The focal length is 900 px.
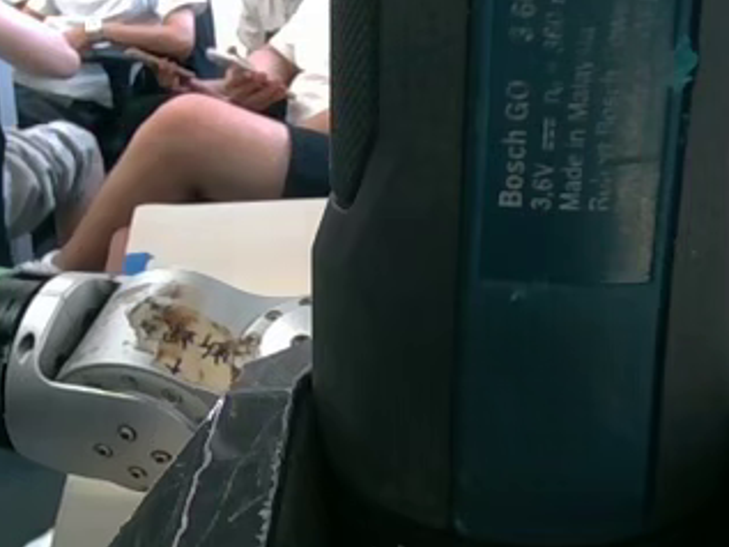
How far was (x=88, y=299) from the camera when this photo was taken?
282 millimetres

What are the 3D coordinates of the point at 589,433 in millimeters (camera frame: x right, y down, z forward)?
(16, 12, 64)

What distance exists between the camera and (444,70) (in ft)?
0.199

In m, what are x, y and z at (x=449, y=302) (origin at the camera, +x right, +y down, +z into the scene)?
(0.006, 0.002, 0.063)

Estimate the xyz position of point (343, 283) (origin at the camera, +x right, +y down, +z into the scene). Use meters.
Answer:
(-0.001, 0.001, 0.070)

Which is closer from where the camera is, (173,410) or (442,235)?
(442,235)

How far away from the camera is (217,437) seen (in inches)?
2.91

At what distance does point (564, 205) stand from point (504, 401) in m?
0.015

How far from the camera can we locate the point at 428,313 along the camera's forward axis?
0.211 feet

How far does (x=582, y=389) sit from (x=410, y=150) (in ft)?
0.068

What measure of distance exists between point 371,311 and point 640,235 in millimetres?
20

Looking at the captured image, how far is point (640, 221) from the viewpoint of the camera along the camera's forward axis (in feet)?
0.198

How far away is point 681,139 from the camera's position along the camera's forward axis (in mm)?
59

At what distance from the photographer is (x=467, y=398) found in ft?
0.212

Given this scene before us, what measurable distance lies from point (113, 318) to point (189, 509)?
21.8 cm

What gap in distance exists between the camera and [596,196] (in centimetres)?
6.0

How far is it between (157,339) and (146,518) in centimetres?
20.7

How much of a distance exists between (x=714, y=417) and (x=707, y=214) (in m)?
0.017

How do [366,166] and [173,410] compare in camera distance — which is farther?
[173,410]

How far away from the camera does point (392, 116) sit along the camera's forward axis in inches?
2.48

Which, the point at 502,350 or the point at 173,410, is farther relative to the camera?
the point at 173,410
